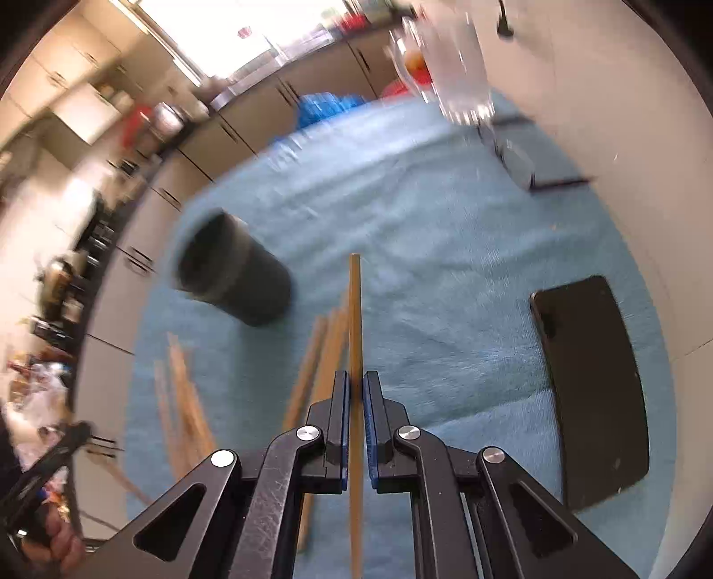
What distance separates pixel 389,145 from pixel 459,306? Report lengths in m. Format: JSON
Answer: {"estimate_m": 0.250}
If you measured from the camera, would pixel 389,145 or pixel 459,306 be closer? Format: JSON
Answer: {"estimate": "pixel 459,306"}
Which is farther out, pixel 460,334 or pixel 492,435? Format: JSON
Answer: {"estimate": "pixel 460,334"}
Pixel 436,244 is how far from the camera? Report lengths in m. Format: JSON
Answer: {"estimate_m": 0.229}
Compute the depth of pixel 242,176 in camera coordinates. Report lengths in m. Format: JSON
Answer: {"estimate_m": 0.474}
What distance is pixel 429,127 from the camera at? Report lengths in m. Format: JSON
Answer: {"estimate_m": 0.306}
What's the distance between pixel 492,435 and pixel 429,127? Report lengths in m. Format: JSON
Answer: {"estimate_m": 0.367}
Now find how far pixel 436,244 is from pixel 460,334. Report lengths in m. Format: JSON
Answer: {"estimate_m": 0.086}
